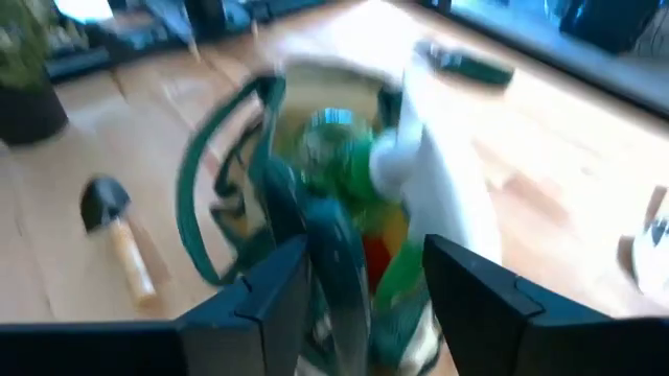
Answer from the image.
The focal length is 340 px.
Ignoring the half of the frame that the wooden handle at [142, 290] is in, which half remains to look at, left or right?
Right.
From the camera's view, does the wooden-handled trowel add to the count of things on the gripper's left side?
Yes.
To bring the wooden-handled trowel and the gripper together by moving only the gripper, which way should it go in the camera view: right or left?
Left.
